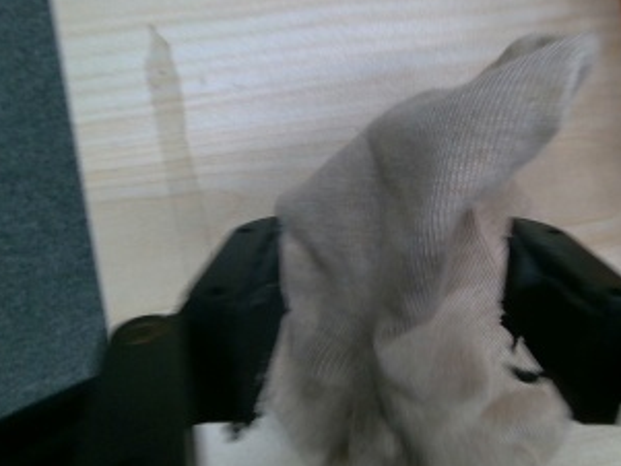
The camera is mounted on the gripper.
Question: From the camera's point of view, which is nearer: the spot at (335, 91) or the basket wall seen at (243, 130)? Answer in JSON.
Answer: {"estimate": null}

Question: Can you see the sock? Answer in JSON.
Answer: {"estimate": true}

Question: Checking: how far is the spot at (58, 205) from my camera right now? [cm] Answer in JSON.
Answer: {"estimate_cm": 81.3}

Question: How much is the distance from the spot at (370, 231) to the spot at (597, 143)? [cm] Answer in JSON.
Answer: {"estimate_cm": 8.9}

